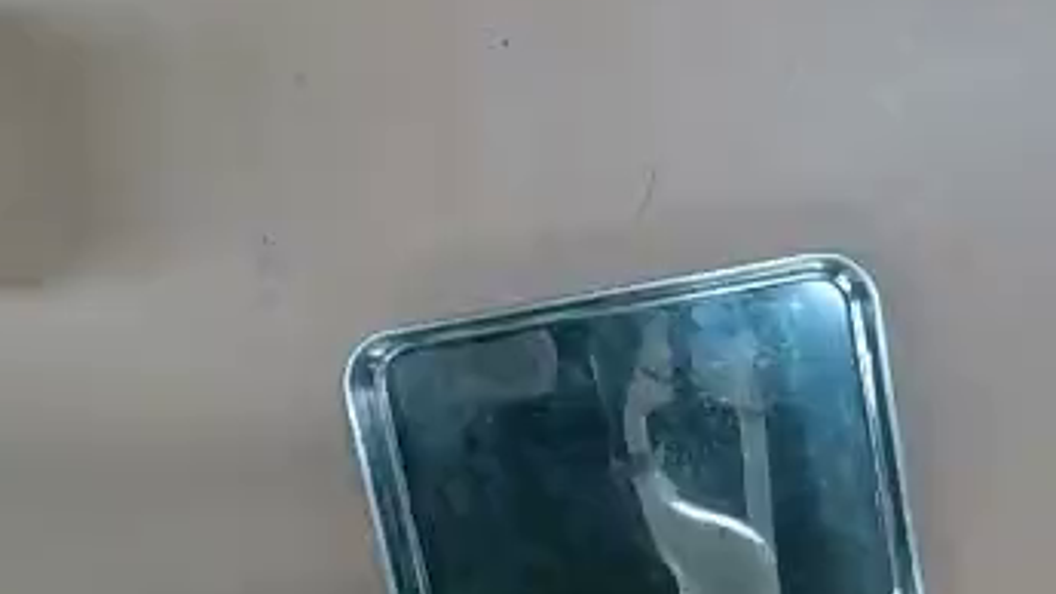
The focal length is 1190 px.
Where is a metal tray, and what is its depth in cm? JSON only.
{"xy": [635, 485], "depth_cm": 59.9}
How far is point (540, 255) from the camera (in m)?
0.592
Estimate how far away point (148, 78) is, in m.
0.586
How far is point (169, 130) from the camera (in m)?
0.590
